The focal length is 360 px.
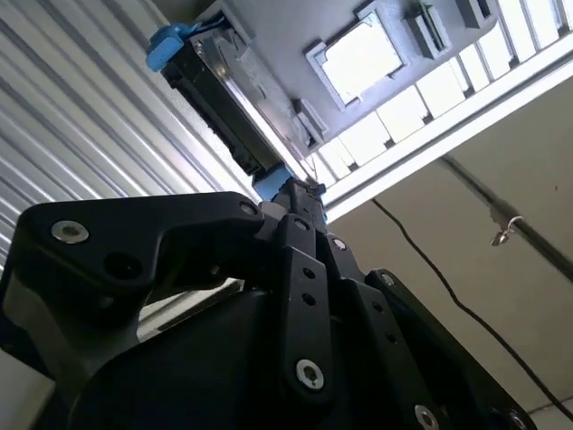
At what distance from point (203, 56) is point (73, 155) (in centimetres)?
25.8

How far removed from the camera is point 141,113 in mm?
324

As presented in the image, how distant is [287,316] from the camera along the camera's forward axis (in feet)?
0.247

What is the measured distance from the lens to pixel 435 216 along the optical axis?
104.4 cm

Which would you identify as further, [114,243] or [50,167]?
[50,167]

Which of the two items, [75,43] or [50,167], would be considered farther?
[50,167]

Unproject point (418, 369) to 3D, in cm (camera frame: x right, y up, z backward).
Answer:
(2.9, -3.4, -7.7)

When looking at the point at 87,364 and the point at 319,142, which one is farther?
the point at 319,142

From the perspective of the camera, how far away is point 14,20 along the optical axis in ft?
0.939

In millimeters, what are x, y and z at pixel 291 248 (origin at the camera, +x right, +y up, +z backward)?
(2, -9, -100)

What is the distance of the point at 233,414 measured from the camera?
61 mm

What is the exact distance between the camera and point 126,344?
69mm

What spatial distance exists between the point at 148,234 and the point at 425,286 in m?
1.391

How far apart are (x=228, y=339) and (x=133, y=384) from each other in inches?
0.82

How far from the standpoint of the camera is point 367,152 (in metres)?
0.346

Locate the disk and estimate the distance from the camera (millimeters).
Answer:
[233,106], 162 millimeters

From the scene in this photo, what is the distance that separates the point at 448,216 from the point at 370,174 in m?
0.778

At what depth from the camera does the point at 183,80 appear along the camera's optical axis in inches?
6.12
